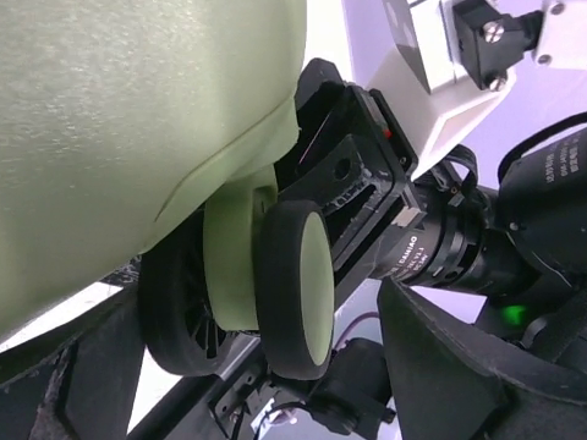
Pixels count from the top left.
In camera coordinates, the spot at (x=148, y=54) has a depth of 85 millimeters.
The spot at (x=402, y=313) has a depth from the camera of 123 millimeters.
The additional distance from the camera to the spot at (x=224, y=430), beyond the spot at (x=208, y=93), is 382 millimeters.
In camera coordinates, the spot at (x=28, y=50) has a depth of 69 millimeters.
Along the camera's viewing axis, the spot at (x=367, y=271) is 192 millimeters out.
The spot at (x=162, y=427) appears at a camera distance of 431 millimeters.
